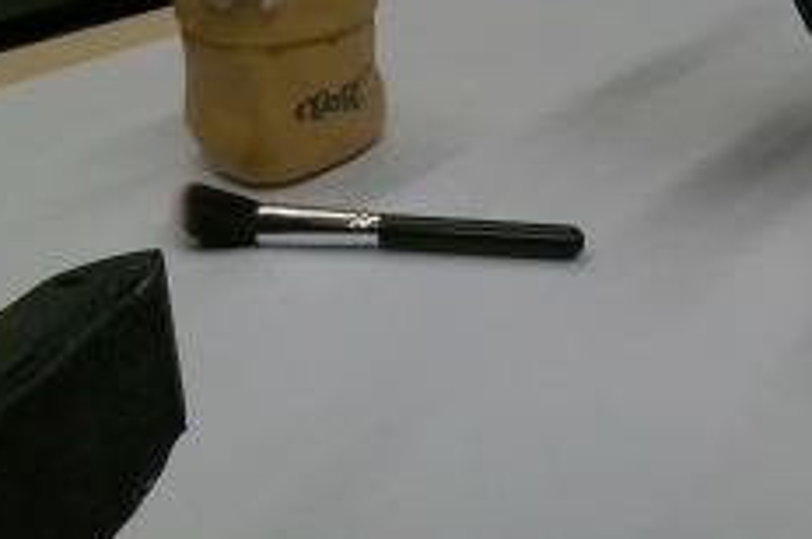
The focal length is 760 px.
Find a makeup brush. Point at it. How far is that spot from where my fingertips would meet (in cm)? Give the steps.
Where the fingertips would meet: at (564, 290), depth ≈ 11.2 cm
Makeup brush: at (232, 218), depth ≈ 27.8 cm
Ahead = object depth - fingertip depth = 27.8 - 11.2 = 16.6 cm
Right of the fingertips ≈ -10.7 cm
Down from the fingertips ≈ -2.3 cm
Total distance = √(ahead² + right² + down²) = √(16.6² + (-10.7)² + (-2.3)²) = 19.9 cm
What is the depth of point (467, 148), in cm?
34.2
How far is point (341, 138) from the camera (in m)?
0.316
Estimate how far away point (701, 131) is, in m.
0.358
